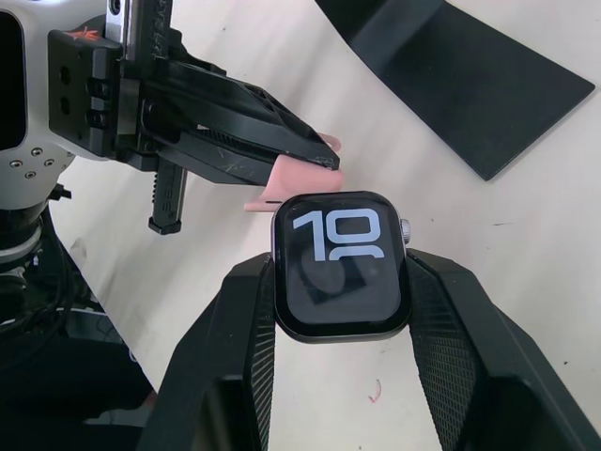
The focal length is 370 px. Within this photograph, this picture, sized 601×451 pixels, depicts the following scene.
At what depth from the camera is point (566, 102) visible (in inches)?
6.37

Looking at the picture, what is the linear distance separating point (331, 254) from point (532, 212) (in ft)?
0.40

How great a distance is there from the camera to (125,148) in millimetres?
138

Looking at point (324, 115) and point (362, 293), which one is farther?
point (324, 115)

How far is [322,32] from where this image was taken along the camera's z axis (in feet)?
0.89

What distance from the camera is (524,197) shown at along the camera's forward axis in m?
0.17

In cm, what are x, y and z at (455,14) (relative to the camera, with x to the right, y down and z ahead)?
(8.4, -11.6, 19.9)

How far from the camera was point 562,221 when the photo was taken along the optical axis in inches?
6.20

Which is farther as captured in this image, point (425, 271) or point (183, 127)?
point (183, 127)

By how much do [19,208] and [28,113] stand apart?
101 millimetres

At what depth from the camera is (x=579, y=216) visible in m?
0.15

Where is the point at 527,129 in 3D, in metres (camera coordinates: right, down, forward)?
(0.104, -0.045, 0.169)

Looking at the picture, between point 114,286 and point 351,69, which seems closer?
point 351,69

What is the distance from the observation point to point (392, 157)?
8.41 inches

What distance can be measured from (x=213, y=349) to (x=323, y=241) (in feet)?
0.14

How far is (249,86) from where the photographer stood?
4.53 inches

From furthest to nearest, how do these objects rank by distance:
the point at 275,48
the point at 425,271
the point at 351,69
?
the point at 275,48, the point at 351,69, the point at 425,271

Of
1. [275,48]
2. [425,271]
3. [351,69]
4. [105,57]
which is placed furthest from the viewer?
[275,48]

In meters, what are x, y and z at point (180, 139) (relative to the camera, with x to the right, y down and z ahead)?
(-0.042, -0.030, 0.126)

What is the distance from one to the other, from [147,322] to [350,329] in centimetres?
26.0

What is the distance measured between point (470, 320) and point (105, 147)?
13.0 centimetres

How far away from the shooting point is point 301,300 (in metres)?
0.09

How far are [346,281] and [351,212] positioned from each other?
1.9cm
